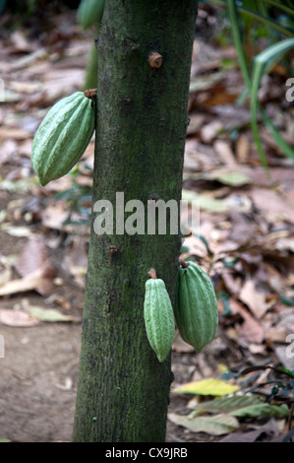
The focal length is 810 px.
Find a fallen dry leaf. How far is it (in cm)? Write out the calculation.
Location: (254, 298)
Opposite edges: (245, 282), (263, 314)
Span in pixels = √((263 − 245)² + (314 − 282)²) = 37 px
Physical span ≈ 10.1 cm
Depth = focal length × physical span / span in pixels = 810 × 10.1 / 37 = 221.1 cm
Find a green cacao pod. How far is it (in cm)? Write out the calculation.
Location: (63, 136)
Opposite edges: (39, 181), (87, 91)
Span in pixels = √((87 − 39)² + (181 − 91)²) = 102 px
Physical span ≈ 16.8 cm
Depth = focal length × physical span / span in pixels = 810 × 16.8 / 102 = 133.4 cm
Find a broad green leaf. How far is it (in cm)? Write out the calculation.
Location: (206, 424)
Opposite edges: (168, 418), (238, 426)
Span in pixels = √((238 − 168)² + (426 − 418)²) = 70 px
Physical span ≈ 15.3 cm
Depth = focal length × physical span / span in pixels = 810 × 15.3 / 70 = 177.0 cm
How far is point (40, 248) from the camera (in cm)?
247.1
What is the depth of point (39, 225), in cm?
266.3
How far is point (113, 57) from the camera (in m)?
1.319
